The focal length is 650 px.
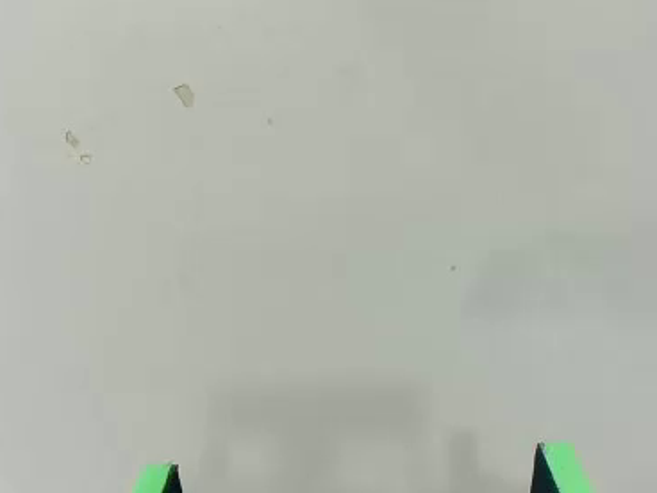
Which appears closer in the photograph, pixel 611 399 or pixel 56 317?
pixel 611 399

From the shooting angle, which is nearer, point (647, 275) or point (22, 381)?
point (647, 275)

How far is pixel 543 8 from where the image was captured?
0.850 ft

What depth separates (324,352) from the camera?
0.246m

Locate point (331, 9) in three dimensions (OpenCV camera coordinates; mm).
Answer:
(2, -105, 273)

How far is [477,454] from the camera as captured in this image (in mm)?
230

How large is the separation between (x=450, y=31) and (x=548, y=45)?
43 mm

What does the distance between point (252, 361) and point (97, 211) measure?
0.097 m

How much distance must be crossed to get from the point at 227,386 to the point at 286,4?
0.552ft

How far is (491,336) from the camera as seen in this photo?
23.8 cm

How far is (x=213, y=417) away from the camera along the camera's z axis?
248 mm

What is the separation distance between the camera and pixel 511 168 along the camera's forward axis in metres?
0.248

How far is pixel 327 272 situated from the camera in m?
0.252

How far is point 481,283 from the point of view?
0.795 ft

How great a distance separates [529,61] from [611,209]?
0.230ft

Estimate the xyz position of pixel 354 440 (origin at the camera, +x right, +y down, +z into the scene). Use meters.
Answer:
(0.010, 0.074, 0.238)

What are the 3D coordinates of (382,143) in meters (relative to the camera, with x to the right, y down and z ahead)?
(0.022, -0.041, 0.258)

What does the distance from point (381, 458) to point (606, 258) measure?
116 mm

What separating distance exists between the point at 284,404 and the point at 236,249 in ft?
0.214

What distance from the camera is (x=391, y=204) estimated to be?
0.253 m

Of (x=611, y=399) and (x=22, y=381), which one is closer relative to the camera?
(x=611, y=399)
